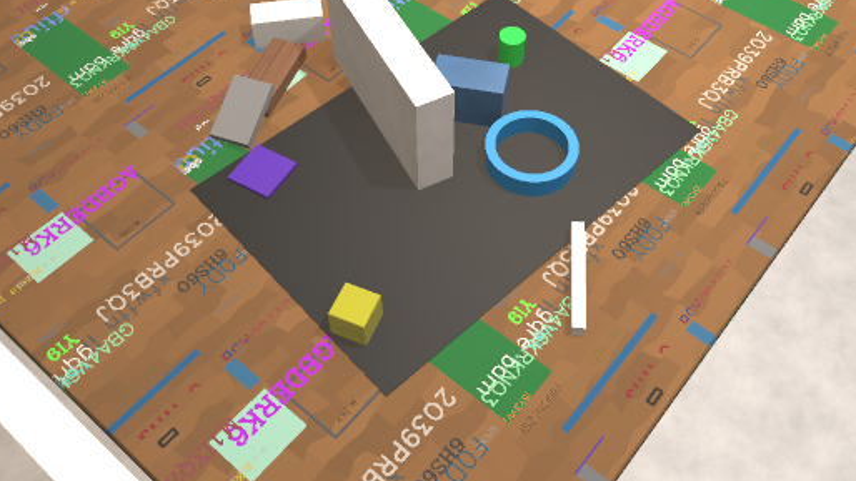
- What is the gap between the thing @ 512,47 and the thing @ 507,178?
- 9 centimetres.
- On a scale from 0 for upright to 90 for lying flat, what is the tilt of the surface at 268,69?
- 90°.
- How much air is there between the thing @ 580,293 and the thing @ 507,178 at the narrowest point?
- 5 centimetres.
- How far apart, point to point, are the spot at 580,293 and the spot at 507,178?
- 14 centimetres.
